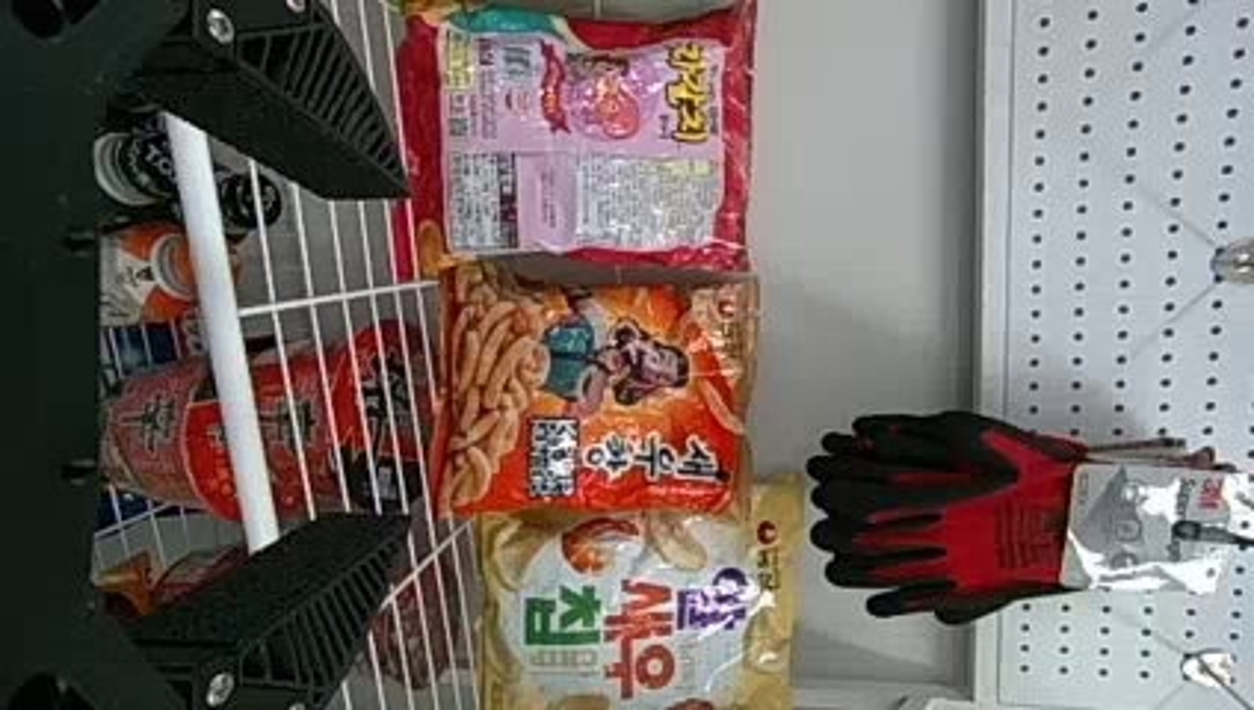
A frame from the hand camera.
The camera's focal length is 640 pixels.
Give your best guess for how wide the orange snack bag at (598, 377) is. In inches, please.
7.9 inches.
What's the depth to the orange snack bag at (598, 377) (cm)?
41.1 centimetres.
